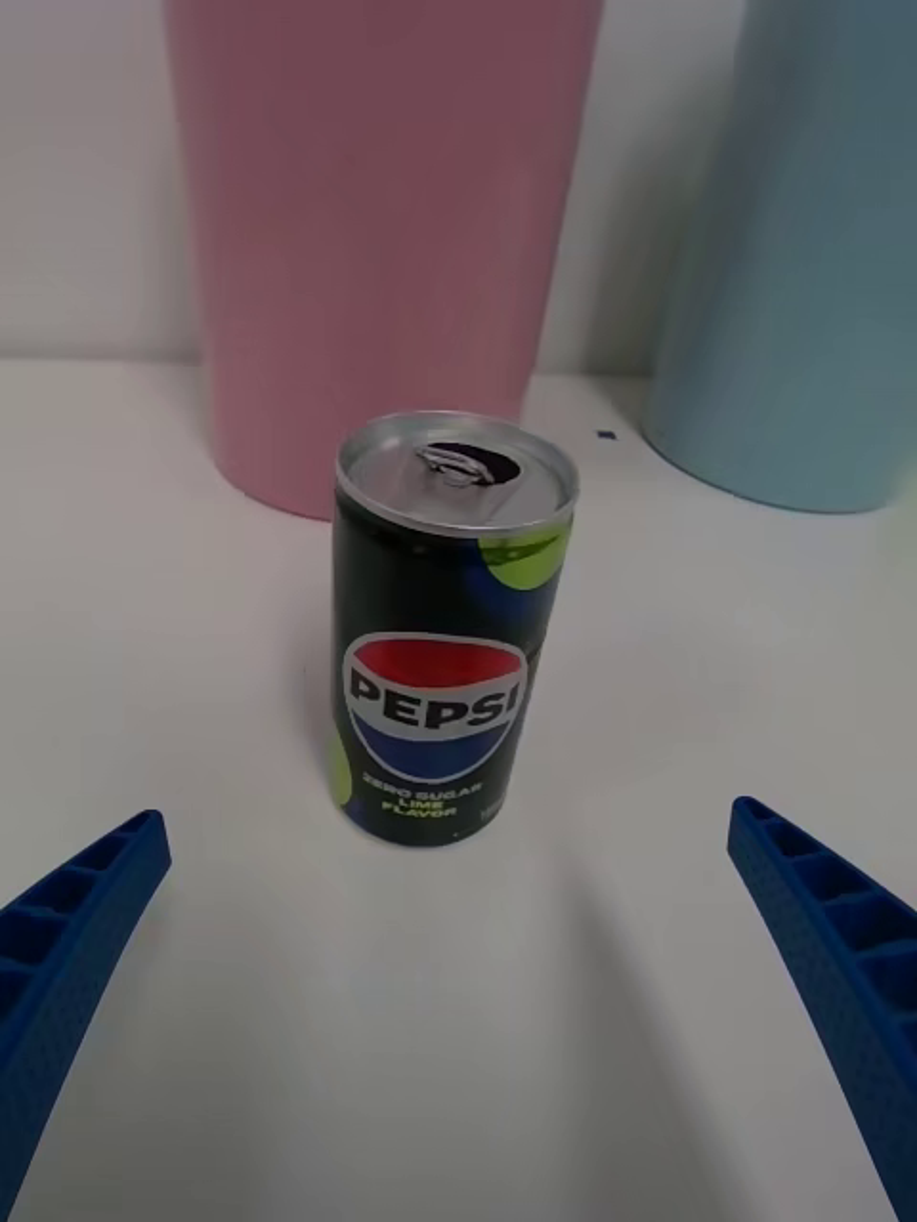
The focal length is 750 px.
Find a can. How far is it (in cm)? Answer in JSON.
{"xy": [453, 631], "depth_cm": 15.3}
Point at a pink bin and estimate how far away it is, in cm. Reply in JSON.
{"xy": [373, 231], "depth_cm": 25.2}
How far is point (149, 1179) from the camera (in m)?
0.136
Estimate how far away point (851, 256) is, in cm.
31.2
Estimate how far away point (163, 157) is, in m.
0.385
